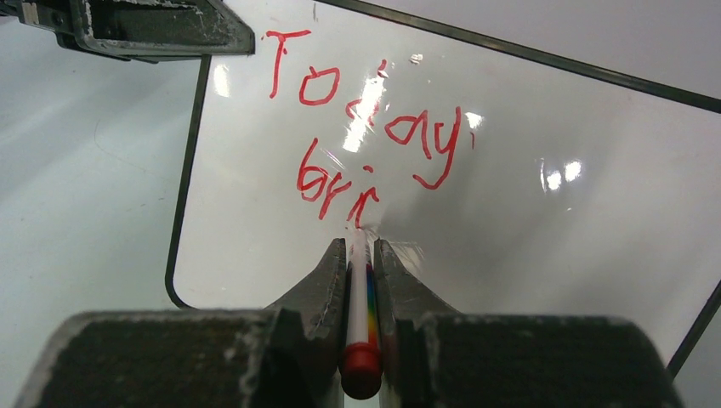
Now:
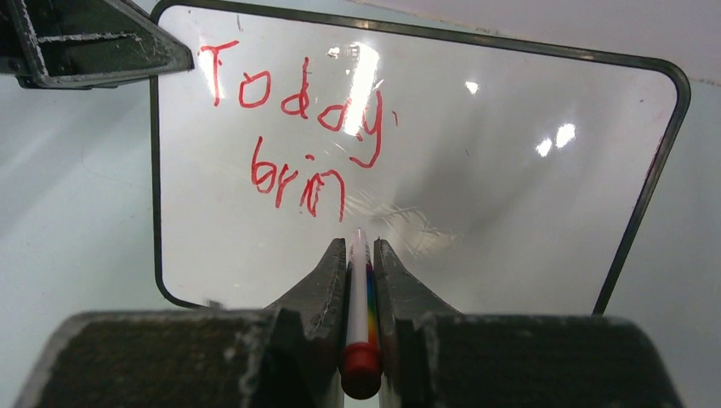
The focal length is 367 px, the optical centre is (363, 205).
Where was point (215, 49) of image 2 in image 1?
[282, 36]
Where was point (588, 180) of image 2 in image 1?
[679, 238]
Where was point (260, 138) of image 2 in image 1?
[315, 140]
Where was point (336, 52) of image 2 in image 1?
[418, 59]
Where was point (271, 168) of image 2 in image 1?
[322, 175]
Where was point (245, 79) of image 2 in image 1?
[310, 73]
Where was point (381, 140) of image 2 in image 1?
[452, 161]
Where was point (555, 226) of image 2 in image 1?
[633, 283]
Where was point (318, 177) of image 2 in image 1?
[373, 191]
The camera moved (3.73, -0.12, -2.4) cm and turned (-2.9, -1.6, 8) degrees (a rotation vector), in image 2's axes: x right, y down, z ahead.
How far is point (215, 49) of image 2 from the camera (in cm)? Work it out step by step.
Match in image 1: (282, 36)
Lens distortion: small
Corrected for the turn = (282, 36) rotated by (2.9, 1.6, -8) degrees = (266, 27)
Shift in x = 266 - 215 = 51 px
Pixels from centre = 266 - 363 = -97 px
Depth = (focal length * move right - pixels from centre * move ahead) / shift = (367 * 3.73 - (-97) * (-2.4)) / 51 = (1368.91 - 232.8) / 51 = 1136.11 / 51 = 22.3 cm
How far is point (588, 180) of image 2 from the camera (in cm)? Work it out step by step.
Match in image 1: (679, 238)
Lens distortion: small
Corrected for the turn = (679, 238) rotated by (2.9, 1.6, -8) degrees = (697, 174)
Shift in x = 697 - 588 = 109 px
Pixels from centre = 697 - 363 = 334 px
Depth = (focal length * move right - pixels from centre * move ahead) / shift = (367 * 3.73 - 334 * (-2.4)) / 109 = (1368.91 - (-801.6)) / 109 = 2170.51 / 109 = 19.9 cm
